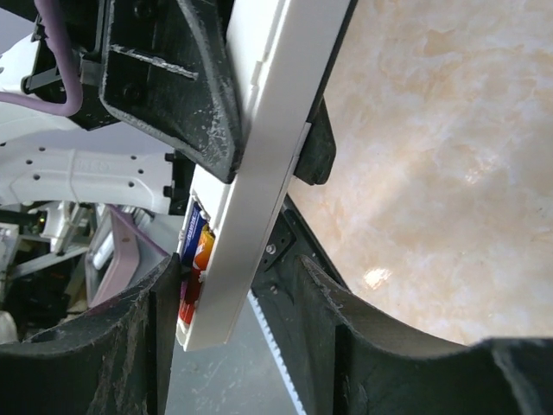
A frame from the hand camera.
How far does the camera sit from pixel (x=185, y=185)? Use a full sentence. The camera is separated from pixel (x=185, y=185) by 44.2 centimeters.
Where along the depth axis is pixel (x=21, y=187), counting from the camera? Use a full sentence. Measured from the camera, pixel (x=21, y=187) is 38.6 centimeters away.
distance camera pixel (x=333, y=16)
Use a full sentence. The range from the camera to pixel (x=333, y=16) is 9.5 centimeters.
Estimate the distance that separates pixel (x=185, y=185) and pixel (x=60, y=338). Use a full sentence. The actual distance between pixel (x=185, y=185) and pixel (x=60, y=338) is close to 38.5 centimeters.
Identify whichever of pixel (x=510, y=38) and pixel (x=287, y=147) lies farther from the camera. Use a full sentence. When pixel (x=510, y=38) and pixel (x=287, y=147) are compared by camera distance, the farther is pixel (x=510, y=38).
